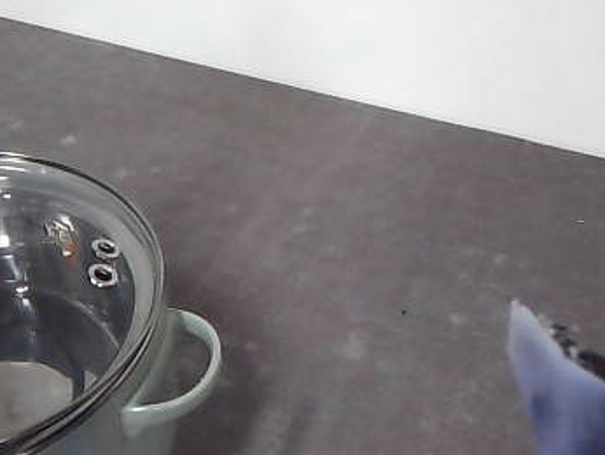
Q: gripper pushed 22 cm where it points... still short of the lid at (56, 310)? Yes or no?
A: Yes
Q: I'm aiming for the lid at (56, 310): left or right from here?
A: left
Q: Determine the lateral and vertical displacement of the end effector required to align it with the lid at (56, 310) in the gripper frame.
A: Left by 12.2 cm, then down by 18.5 cm
